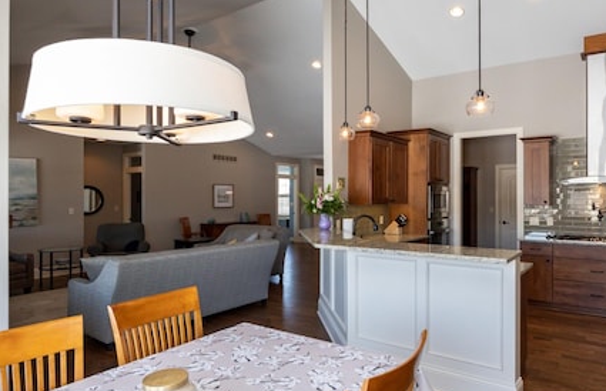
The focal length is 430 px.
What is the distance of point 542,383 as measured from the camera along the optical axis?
2.92m

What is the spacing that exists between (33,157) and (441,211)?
7007 mm

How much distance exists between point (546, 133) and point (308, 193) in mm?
8559

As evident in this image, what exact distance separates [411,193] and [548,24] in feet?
8.88

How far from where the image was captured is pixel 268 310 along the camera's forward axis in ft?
17.5

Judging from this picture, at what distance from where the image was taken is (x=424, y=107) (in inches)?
262

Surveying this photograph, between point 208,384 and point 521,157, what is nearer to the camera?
point 208,384

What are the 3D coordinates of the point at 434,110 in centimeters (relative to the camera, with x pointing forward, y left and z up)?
(654, -207, 132)

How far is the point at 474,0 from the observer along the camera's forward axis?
5062 millimetres

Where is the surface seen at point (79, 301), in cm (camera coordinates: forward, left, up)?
(431, 212, -104)

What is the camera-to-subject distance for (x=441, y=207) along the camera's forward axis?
6255 mm

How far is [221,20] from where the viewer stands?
6.80 m

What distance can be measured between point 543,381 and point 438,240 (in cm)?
347

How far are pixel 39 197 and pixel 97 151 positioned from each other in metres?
3.24

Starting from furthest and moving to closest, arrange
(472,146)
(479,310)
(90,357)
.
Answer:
(472,146)
(90,357)
(479,310)

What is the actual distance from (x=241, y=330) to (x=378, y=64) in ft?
15.9

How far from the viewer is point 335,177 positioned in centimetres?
527

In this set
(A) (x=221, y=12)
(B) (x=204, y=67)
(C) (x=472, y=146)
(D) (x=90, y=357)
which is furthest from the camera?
(C) (x=472, y=146)

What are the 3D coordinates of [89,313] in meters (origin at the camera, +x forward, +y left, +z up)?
(4.21, 1.99, -1.12)

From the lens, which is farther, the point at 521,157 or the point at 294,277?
the point at 294,277

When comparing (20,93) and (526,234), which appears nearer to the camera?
(526,234)

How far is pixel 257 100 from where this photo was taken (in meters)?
9.41

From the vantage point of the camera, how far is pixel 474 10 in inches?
204
